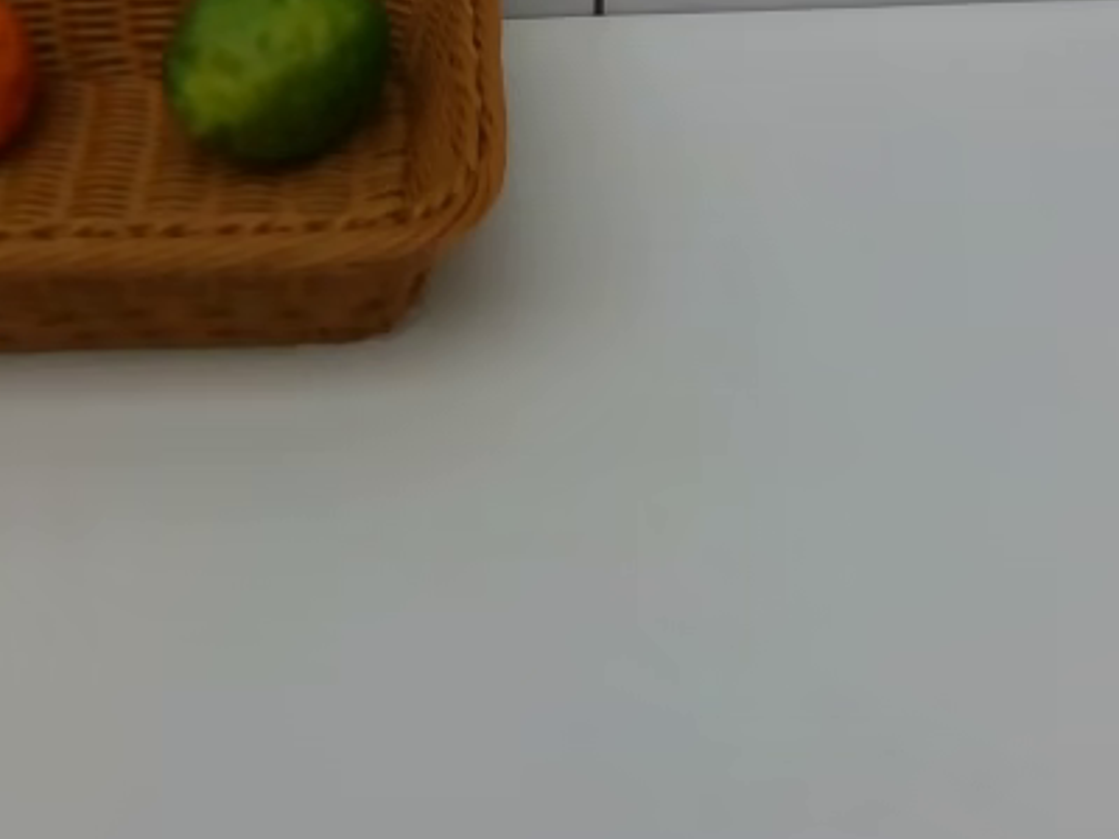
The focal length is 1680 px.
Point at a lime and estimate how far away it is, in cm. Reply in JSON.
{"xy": [281, 40], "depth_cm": 55.9}
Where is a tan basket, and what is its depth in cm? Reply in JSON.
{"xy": [107, 236], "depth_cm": 49.2}
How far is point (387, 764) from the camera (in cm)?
43.9
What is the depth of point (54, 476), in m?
0.51
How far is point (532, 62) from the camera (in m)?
0.67
